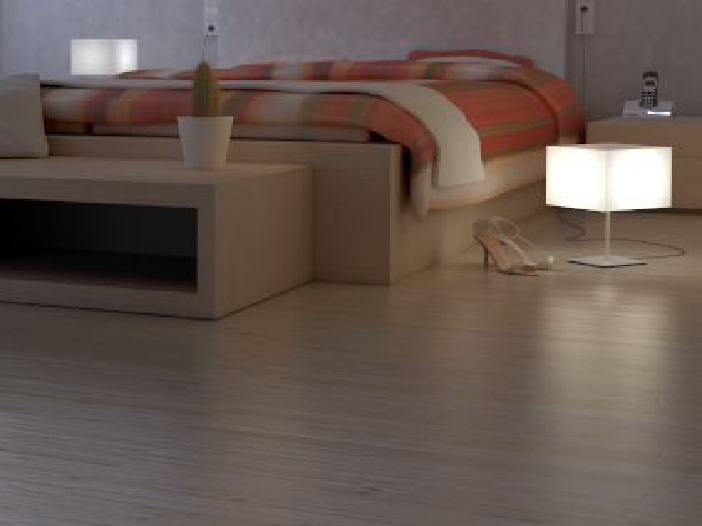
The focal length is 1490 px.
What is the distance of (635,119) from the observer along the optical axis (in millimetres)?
6111

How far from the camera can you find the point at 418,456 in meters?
2.29

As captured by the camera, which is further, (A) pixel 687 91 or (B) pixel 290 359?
(A) pixel 687 91

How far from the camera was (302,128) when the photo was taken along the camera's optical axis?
4043 mm

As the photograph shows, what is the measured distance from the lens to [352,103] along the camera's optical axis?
3989mm

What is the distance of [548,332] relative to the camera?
3300 mm

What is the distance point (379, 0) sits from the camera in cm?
682

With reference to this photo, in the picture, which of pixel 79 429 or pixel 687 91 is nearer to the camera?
pixel 79 429

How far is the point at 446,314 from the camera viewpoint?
350 cm

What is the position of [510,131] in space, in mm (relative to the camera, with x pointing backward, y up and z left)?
(-4850, 424, -506)

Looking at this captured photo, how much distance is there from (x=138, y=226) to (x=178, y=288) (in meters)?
0.62

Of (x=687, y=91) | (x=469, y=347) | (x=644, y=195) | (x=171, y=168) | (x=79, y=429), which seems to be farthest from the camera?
(x=687, y=91)

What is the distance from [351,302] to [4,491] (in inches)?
65.9

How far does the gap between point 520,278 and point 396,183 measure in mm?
437

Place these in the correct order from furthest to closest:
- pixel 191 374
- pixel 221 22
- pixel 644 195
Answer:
pixel 221 22 → pixel 644 195 → pixel 191 374

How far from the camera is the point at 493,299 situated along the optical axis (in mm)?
3721

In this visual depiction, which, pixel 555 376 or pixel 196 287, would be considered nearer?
pixel 555 376

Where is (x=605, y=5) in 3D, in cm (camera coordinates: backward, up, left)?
(-661, 113, -111)

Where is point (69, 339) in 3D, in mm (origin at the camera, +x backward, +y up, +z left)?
(-3099, -162, 588)

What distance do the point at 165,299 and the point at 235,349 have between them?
400mm

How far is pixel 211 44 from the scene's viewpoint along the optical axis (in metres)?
7.22

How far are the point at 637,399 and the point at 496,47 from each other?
4.16 meters

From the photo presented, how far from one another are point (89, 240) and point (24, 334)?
0.93 metres
